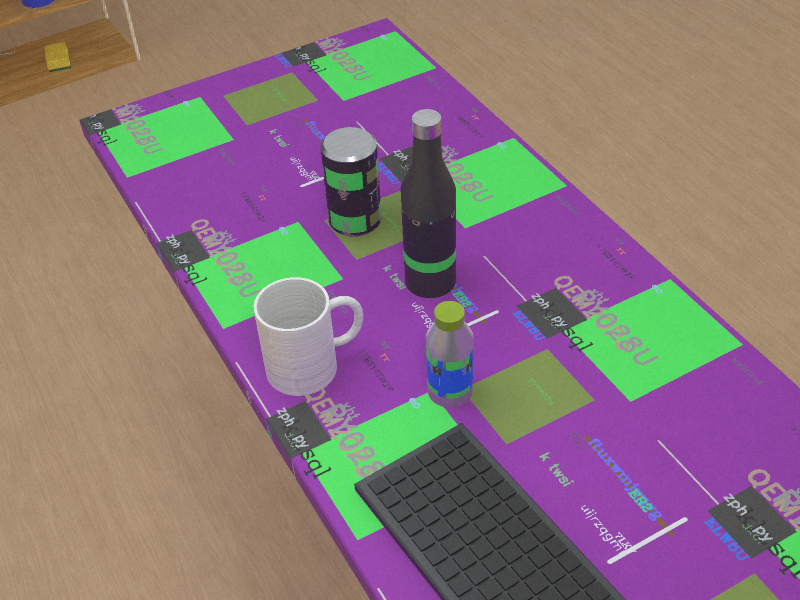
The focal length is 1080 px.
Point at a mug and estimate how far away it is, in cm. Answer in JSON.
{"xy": [304, 347], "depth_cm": 109.8}
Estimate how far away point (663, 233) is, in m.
2.385
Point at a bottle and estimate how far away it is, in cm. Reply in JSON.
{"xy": [428, 212], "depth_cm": 115.3}
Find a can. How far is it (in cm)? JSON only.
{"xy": [351, 181], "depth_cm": 126.0}
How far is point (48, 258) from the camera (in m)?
2.404
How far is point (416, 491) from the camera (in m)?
1.038
